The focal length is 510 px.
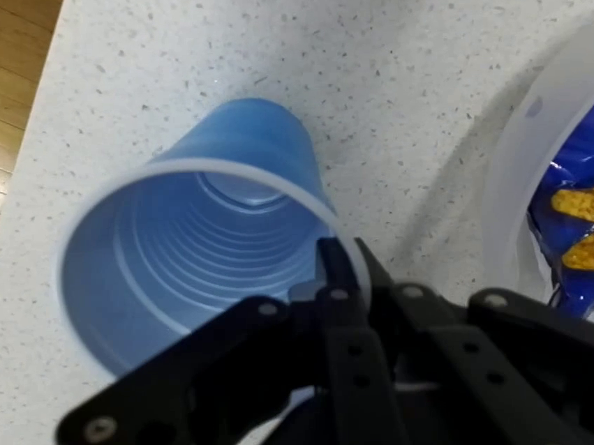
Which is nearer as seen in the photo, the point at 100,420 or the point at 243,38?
the point at 100,420

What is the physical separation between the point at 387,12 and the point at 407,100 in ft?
0.134

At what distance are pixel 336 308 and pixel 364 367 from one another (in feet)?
0.095

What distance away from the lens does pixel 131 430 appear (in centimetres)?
8.3

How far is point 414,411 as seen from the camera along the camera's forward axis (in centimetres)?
9.3

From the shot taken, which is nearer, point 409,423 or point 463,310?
point 409,423

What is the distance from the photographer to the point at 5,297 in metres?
0.282

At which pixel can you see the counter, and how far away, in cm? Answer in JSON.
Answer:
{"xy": [24, 286], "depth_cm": 27.9}

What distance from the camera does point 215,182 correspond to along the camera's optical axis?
0.245 meters

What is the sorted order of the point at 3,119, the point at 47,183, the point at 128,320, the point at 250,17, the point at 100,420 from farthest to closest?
the point at 3,119
the point at 47,183
the point at 250,17
the point at 128,320
the point at 100,420

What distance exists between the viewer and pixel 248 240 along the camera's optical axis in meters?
0.226

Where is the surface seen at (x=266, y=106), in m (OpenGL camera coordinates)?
(-0.014, 0.052, -0.230)

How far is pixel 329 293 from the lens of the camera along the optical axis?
130 mm

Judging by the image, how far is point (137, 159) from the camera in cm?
25.0

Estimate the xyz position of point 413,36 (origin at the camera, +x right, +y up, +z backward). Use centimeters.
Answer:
(5.1, 8.3, -23.3)

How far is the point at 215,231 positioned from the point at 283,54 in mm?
86

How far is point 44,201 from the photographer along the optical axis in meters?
0.256

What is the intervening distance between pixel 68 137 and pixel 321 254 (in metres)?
0.154
